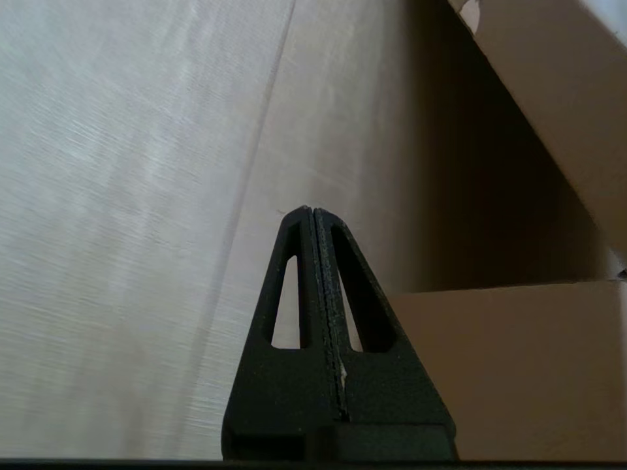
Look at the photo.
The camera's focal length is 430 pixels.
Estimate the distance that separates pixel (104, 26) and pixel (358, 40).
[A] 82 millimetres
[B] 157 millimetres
[B] 157 millimetres
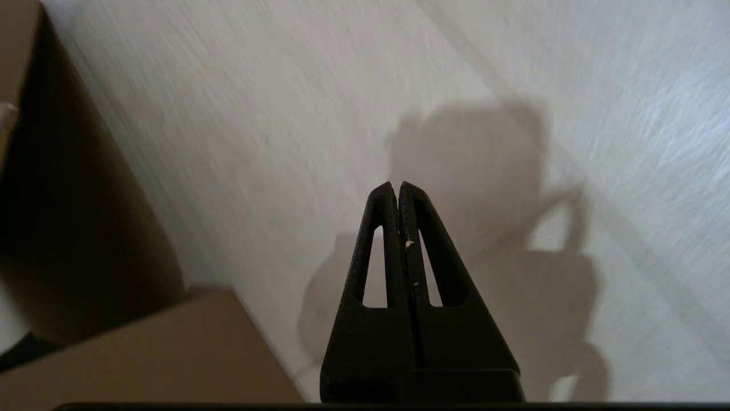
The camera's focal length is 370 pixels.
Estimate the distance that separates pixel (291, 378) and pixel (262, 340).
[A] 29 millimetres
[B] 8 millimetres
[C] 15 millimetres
[A] 29 millimetres
